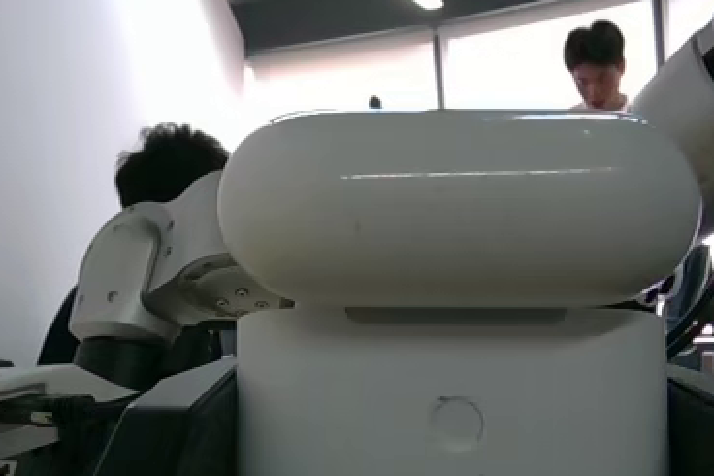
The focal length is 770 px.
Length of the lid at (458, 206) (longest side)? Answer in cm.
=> That's around 5.1 cm.
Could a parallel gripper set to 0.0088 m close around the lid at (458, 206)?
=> no
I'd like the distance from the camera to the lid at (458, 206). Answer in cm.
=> That's 7.7 cm.
